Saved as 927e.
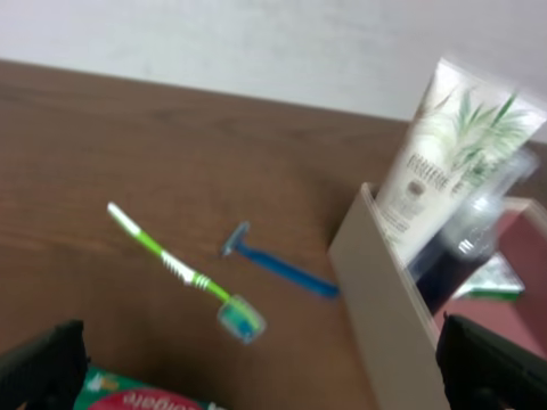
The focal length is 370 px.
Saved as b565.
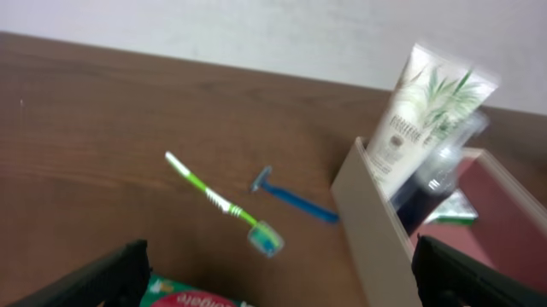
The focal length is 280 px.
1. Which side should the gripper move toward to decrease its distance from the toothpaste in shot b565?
right
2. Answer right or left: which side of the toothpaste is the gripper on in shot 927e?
left
